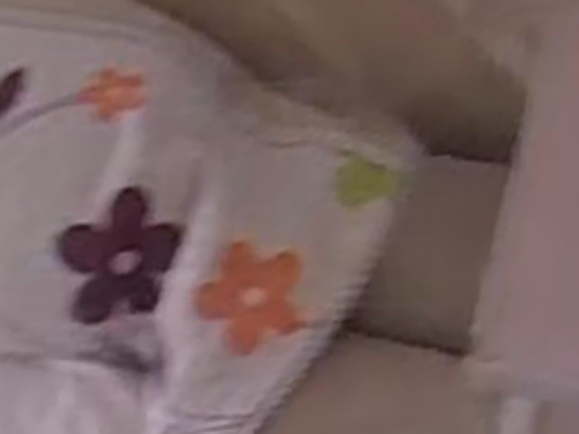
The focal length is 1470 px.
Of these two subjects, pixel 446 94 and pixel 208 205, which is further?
pixel 446 94

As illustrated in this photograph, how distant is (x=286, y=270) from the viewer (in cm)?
96.2

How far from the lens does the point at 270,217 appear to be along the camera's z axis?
0.972m

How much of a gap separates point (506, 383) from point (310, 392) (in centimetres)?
19.4

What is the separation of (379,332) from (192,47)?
0.808 feet

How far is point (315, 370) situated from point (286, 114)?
202mm

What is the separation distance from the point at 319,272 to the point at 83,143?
18.1 cm

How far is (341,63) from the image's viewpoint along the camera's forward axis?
1091 mm

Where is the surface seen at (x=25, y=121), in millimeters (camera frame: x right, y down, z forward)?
(-174, -63, 963)

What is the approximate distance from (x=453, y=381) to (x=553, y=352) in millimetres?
196

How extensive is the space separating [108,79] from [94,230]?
11.0 cm

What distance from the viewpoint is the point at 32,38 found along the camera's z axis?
3.288ft

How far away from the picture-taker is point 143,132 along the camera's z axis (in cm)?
96.1

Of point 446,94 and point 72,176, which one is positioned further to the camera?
point 446,94

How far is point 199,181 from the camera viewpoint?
95.7 cm

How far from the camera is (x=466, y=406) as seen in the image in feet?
3.169

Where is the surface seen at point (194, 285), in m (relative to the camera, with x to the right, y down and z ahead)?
(-0.061, 0.044, 0.938)

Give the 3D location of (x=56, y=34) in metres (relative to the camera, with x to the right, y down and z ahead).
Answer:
(-0.161, -0.126, 1.007)

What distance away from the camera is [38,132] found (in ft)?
3.138

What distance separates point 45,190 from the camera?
3.141ft
